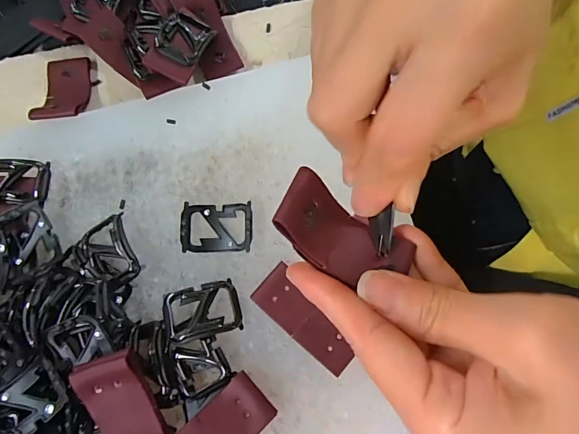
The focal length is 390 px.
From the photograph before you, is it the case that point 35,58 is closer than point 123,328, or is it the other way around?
point 123,328

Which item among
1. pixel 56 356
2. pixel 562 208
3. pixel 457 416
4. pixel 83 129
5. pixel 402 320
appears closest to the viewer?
pixel 457 416

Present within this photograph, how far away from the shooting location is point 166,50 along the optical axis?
0.231 metres

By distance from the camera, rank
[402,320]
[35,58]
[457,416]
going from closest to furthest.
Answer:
[457,416], [402,320], [35,58]

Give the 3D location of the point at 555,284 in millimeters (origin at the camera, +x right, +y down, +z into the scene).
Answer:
(192, 49, 280)

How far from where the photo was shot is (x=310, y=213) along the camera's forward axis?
14.6 centimetres

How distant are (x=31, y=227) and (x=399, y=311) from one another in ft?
0.684

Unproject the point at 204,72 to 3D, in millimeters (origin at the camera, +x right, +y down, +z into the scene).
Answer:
(-56, -96, 258)

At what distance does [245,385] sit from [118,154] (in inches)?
6.05

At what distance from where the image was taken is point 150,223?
0.226m

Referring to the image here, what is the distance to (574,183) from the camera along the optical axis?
207 millimetres

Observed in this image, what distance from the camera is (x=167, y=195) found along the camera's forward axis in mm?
230

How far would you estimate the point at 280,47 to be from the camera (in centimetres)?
27.2

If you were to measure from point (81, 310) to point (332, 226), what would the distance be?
138 millimetres

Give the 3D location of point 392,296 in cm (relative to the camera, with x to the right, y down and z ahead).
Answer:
(3.6, 2.8, 13.8)

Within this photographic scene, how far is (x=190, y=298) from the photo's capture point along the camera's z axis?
205mm

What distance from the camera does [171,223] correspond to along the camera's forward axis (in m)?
0.226

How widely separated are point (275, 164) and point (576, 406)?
0.575ft

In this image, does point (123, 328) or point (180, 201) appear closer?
point (123, 328)

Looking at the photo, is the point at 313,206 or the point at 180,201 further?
the point at 180,201

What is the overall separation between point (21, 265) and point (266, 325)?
13.9 centimetres

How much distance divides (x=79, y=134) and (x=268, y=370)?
0.181m

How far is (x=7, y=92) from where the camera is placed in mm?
268
